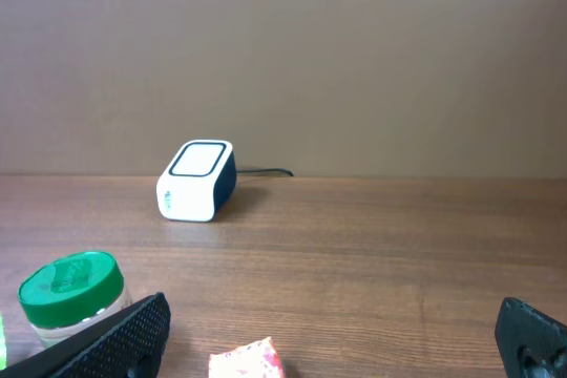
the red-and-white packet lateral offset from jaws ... Left 7 cm
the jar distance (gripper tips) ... 26 cm
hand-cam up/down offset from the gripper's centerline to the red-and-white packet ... Down 15 cm
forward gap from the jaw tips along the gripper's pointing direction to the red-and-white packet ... 11 cm
